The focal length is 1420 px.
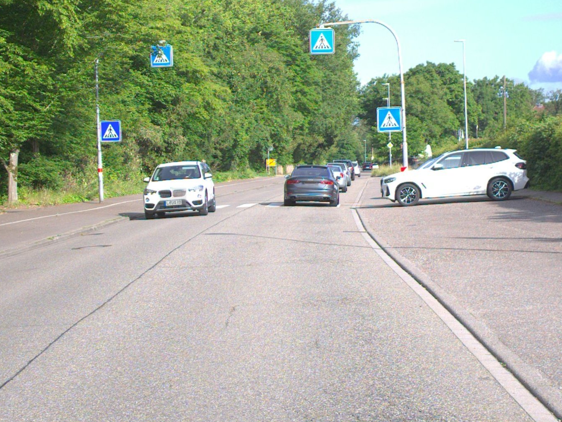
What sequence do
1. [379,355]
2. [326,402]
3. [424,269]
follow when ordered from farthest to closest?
[424,269]
[379,355]
[326,402]

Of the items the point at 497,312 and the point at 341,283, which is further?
the point at 341,283

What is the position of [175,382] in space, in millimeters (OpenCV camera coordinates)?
(-701, 1131, 9422)

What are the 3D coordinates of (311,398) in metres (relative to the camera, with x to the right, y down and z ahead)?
(0.19, 1.14, 8.75)

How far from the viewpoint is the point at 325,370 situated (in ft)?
32.1

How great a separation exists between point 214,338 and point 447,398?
3422mm

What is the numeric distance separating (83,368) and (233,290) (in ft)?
18.8

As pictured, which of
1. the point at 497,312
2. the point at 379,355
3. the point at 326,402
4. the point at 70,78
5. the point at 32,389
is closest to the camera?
the point at 326,402

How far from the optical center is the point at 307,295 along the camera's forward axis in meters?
15.1

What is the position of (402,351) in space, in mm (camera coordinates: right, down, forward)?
(928, 1060, 10818)

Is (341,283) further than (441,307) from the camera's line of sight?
Yes

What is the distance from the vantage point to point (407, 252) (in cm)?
2206

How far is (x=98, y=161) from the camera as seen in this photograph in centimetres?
6360

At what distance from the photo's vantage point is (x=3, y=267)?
21.0 metres

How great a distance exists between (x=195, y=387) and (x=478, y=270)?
8855 millimetres

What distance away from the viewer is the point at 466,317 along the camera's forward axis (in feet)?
42.5

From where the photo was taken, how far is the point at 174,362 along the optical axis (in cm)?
1035

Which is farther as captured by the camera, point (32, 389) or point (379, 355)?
point (379, 355)

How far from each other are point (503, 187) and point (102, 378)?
3548 cm

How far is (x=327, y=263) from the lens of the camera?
19.6m

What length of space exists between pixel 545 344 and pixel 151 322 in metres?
3.82

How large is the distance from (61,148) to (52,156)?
6.99 m

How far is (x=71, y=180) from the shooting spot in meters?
55.5
